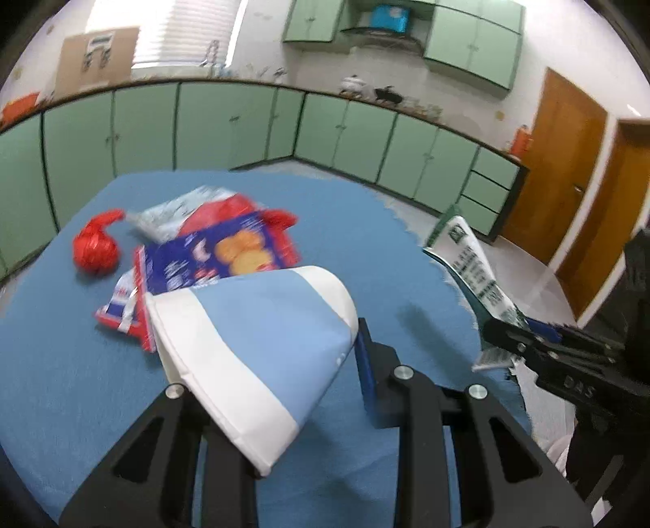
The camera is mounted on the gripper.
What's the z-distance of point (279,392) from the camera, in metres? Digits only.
0.071
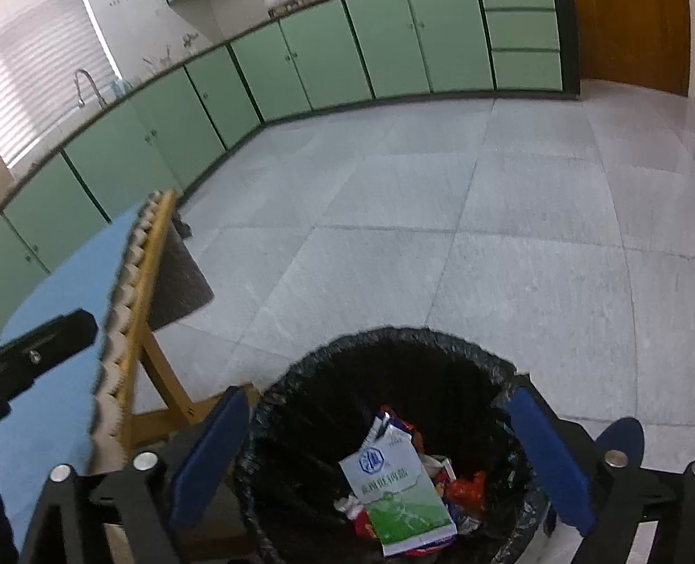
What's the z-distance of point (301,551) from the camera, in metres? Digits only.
0.307
